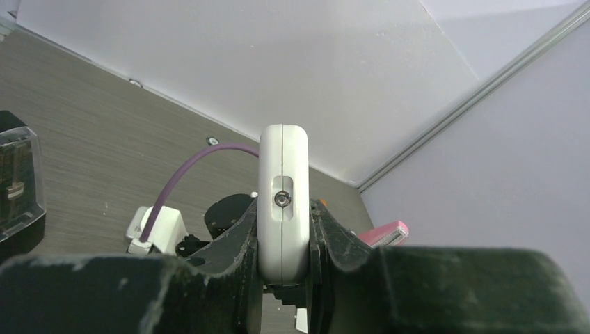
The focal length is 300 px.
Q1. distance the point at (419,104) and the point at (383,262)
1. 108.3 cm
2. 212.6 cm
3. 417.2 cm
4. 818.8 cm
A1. 1. 108.3 cm

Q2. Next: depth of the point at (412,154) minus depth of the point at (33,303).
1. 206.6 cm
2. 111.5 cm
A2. 2. 111.5 cm

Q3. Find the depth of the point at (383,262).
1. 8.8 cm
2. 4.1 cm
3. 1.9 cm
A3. 2. 4.1 cm

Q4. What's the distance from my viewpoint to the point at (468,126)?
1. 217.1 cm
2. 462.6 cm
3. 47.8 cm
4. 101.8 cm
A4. 4. 101.8 cm

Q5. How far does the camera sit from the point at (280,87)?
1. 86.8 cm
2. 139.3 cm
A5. 1. 86.8 cm

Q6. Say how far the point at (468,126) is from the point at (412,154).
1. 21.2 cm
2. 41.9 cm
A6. 1. 21.2 cm

